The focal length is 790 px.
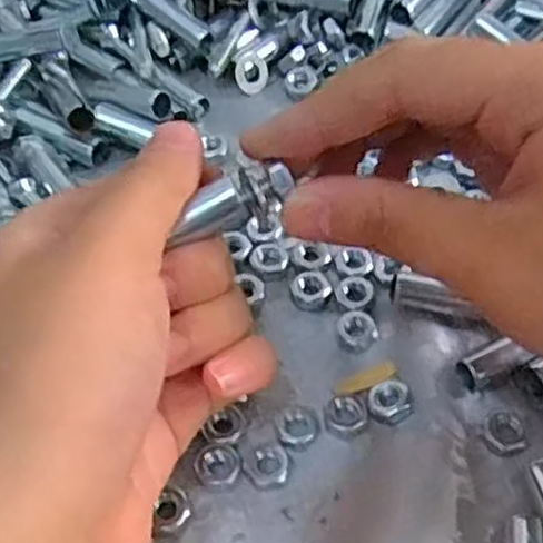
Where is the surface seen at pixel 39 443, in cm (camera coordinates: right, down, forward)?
(-4.4, 3.2, 14.8)

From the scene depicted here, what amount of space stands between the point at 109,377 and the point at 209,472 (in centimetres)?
8.7

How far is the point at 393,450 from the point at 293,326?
57 millimetres

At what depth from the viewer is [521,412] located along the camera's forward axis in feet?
0.797

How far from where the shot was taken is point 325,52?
0.342m

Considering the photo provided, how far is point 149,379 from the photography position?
0.166m

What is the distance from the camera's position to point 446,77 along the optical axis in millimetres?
177

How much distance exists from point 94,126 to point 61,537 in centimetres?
19.7

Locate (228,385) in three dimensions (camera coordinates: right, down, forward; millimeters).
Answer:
(-11, 28, 192)

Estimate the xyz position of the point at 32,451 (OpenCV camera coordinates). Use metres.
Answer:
(-0.045, 0.034, 0.147)

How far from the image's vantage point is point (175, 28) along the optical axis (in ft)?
1.122

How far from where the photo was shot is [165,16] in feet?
1.125

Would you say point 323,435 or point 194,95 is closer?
point 323,435

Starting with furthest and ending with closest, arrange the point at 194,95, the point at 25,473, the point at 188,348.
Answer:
the point at 194,95, the point at 188,348, the point at 25,473

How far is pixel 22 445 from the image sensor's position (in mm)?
147

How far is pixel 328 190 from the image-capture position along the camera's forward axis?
19.7 centimetres

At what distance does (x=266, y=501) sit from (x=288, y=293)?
7.5 centimetres

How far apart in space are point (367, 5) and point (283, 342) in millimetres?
167

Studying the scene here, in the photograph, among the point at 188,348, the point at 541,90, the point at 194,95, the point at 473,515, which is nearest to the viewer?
the point at 541,90

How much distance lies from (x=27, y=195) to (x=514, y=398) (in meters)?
0.183

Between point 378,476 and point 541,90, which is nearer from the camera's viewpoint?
point 541,90

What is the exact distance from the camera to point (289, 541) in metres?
0.222

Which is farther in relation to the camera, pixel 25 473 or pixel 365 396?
pixel 365 396
